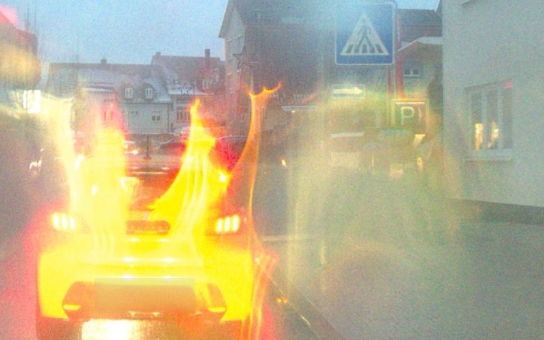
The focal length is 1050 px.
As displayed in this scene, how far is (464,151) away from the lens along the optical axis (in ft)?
66.1

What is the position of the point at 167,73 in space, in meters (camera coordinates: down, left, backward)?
(-0.67, 0.76, -7.63)

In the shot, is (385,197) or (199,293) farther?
(385,197)

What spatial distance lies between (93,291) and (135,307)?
33 cm

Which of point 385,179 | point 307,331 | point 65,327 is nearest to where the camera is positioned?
point 65,327

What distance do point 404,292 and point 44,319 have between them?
462 cm

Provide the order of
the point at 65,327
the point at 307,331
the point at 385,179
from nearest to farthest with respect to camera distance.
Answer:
the point at 65,327
the point at 307,331
the point at 385,179

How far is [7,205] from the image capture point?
3642cm

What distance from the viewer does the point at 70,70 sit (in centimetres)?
6223

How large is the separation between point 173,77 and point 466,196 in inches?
520

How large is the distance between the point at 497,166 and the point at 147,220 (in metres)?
12.0

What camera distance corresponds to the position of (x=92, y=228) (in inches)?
301

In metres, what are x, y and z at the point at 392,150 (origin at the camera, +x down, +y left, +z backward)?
(-0.44, -2.76, -24.82)

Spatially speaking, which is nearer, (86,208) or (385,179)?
(86,208)

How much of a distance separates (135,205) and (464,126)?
13.3 meters

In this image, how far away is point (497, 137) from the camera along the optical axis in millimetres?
18925

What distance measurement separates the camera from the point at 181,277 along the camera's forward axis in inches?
299

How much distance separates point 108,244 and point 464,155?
1346cm

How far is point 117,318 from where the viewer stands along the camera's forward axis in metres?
7.53

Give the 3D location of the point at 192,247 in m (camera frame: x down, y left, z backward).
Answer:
(0.54, 0.58, -7.67)

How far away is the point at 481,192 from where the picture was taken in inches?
762

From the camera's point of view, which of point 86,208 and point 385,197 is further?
point 385,197

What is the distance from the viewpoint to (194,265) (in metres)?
7.67
